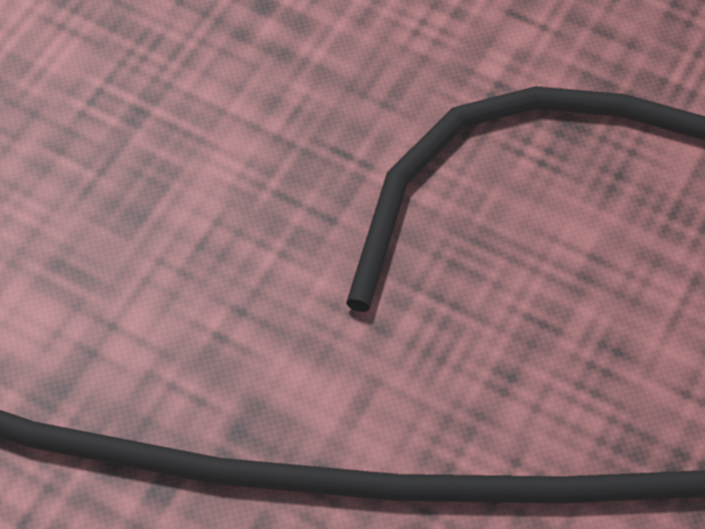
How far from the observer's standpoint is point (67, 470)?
378mm

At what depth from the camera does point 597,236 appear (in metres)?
0.412

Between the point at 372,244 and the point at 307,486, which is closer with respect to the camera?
the point at 307,486

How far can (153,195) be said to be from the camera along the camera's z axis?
41.7cm

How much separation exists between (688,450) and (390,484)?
2.88 inches

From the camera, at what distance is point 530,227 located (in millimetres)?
414

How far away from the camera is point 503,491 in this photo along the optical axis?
371mm

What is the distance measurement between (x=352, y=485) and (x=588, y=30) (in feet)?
0.505

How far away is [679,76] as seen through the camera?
0.438 m

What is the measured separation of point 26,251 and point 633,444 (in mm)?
160

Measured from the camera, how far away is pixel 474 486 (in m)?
0.371

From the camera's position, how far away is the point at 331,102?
0.433 m

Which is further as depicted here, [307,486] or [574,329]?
[574,329]

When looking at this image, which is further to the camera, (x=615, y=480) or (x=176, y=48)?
(x=176, y=48)

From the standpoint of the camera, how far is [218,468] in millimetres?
372

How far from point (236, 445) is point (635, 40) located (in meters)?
0.163

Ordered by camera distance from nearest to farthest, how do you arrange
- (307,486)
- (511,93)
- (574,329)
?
(307,486) → (574,329) → (511,93)

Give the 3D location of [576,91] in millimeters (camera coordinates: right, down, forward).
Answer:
(60, -47, 428)

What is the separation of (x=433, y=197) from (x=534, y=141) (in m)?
0.033

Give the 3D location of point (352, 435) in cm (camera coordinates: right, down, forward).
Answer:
(0.0, 4.1, 38.4)

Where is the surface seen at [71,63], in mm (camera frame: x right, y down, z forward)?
(-77, -55, 438)

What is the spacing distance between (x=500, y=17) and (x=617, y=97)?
44 mm

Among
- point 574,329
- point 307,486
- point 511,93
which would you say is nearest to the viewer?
point 307,486
